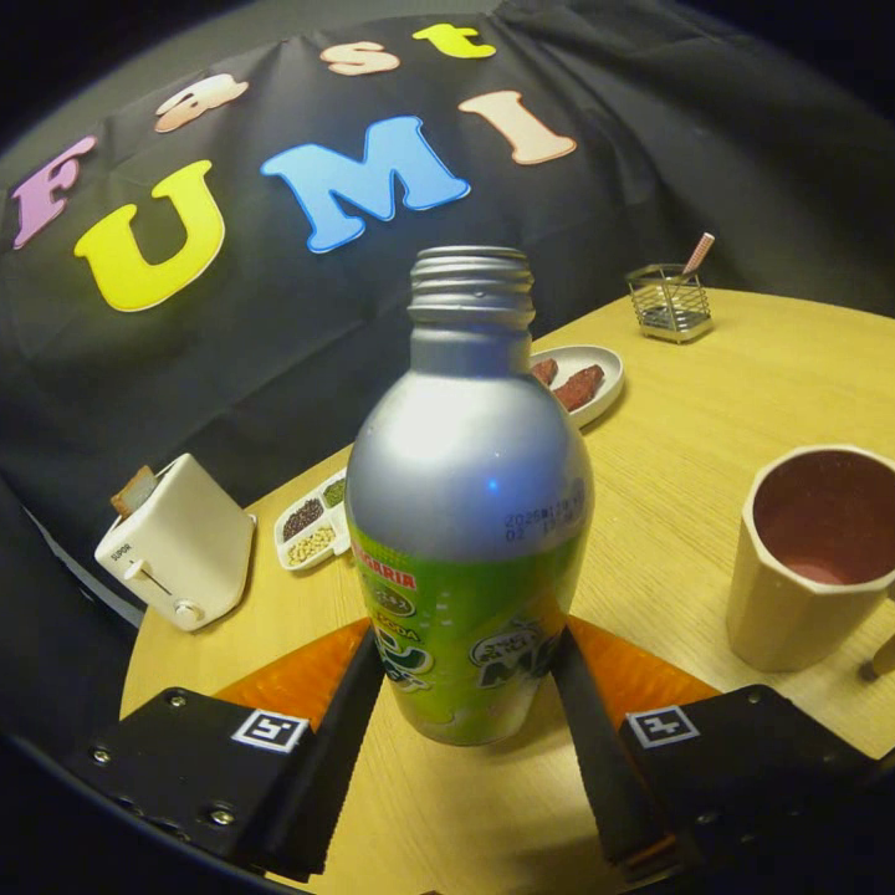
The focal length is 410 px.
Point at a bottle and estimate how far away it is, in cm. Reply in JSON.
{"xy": [470, 495], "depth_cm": 7.8}
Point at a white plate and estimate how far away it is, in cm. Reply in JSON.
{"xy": [574, 356], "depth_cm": 51.7}
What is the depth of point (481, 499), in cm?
7.8
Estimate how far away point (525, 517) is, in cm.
8.1
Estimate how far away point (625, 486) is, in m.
0.31
